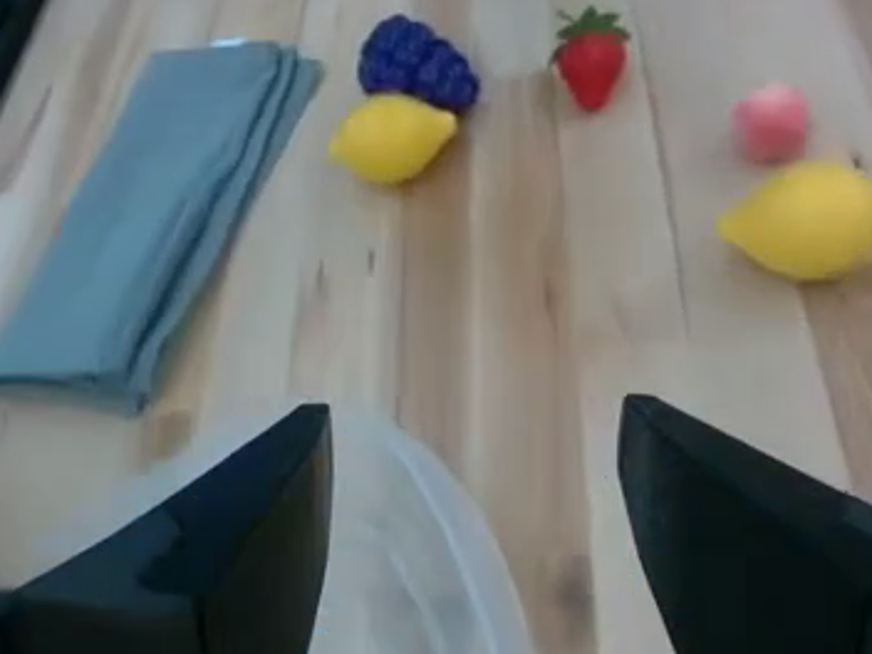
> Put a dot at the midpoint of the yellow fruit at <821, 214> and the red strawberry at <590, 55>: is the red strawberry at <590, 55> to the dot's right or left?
left
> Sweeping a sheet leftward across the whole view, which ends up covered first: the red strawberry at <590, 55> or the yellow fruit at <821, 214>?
the yellow fruit
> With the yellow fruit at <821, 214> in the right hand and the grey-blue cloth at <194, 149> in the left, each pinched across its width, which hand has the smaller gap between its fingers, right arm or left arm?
right arm
